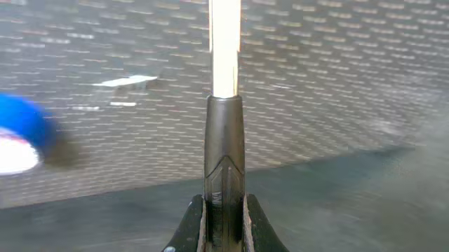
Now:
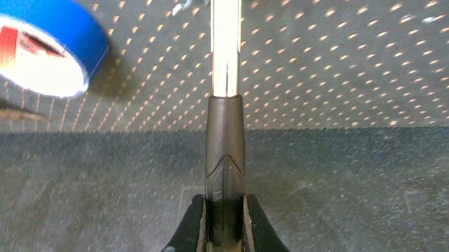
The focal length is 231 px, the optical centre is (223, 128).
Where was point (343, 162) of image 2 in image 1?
[267, 196]
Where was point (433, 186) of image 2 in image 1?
[337, 204]
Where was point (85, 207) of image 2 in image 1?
out of view
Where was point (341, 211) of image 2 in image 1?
hidden
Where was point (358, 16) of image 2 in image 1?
hidden
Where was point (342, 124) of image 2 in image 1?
[262, 164]
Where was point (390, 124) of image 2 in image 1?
[299, 157]
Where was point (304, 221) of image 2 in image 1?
out of view
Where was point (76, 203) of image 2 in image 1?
out of view
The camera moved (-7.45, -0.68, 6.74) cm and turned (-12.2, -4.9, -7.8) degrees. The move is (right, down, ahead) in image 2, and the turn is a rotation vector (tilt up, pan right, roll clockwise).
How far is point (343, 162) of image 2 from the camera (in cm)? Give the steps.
Match in image 1: (267, 196)
Lens distortion: small
With the camera's turn undone = (267, 196) rotated by (12.2, 4.9, 7.8) degrees = (279, 152)
Shift in x = 279 - 343 = -64 px
Pixels from centre = 279 - 223 = 56 px
Depth = (focal length · move right - pixels from centre · move ahead) / shift = (231 · (-7.45) - 56 · 6.74) / (-64) = (-1720.95 - 377.44) / (-64) = -2098.39 / (-64) = 32.8 cm
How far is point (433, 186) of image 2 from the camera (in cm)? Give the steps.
Match in image 1: (337, 204)
Lens distortion: small
With the camera's turn undone = (337, 204) rotated by (12.2, 4.9, 7.8) degrees = (348, 170)
Shift in x = 348 - 433 = -85 px
Pixels from centre = 348 - 223 = 125 px
Depth = (focal length · move right - pixels from centre · move ahead) / shift = (231 · (-7.45) - 125 · 6.74) / (-85) = (-1720.95 - 842.5) / (-85) = -2563.45 / (-85) = 30.2 cm
